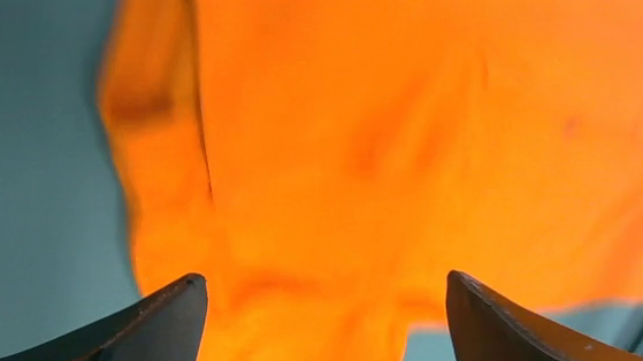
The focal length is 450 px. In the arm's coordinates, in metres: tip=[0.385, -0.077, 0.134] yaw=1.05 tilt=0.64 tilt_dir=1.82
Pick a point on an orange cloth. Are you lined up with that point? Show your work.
Orange cloth: pixel (421, 114)
Going straight down, the gripper lands at: (229, 184)
Offset right in the picture ~ 0.122 m
Offset up in the picture ~ 0.025 m
Picture right, in the arm's axes = (cos(yaw), sin(yaw)) = (cos(1.05), sin(1.05)) = (0.498, 0.867)
Picture up, in the arm's axes = (-sin(yaw), cos(yaw)) = (-0.867, 0.498)
Move = offset right * picture right + offset up * picture up = 0.122 * (0.498, 0.867) + 0.025 * (-0.867, 0.498) = (0.039, 0.118) m
New position = tip + move = (0.385, -0.077) + (0.039, 0.118) = (0.424, 0.041) m
Distance to move = sqrt(0.039**2 + 0.118**2) = 0.124 m
Lined up (within 0.02 m)? 0.124 >= 0.02, so no
